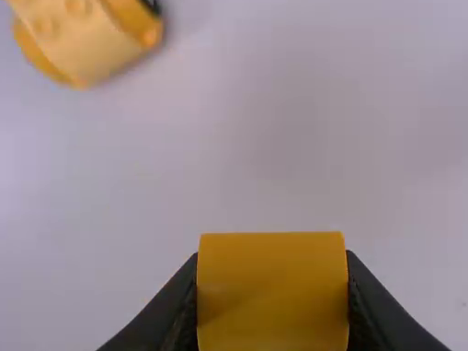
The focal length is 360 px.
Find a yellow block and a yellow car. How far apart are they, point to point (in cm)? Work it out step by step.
Yellow block: pixel (272, 289), depth: about 7.2 cm
Yellow car: pixel (88, 16), depth: about 13.5 cm
Offset in the image plane: about 10.3 cm
Depth offset = 13.5 - 7.2 = 6.3 cm
Total distance = sqrt(offset in the image plane^2 + depth offset^2) = sqrt(10.3^2 + 6.3^2) = 12.1 cm
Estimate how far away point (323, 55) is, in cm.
17.8
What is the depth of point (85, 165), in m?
0.19
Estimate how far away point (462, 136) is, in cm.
19.1
